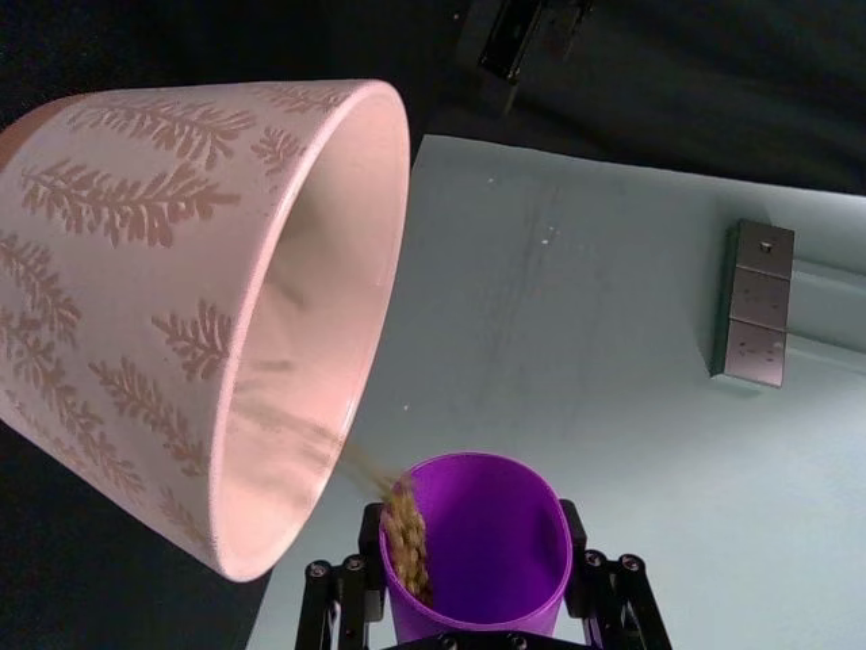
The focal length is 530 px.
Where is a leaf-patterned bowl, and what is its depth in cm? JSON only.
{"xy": [204, 340], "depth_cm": 8.9}
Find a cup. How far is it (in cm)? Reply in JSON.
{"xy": [476, 543], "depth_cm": 16.4}
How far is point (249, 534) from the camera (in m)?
0.141
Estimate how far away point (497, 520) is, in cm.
16.1
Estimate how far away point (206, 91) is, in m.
0.119
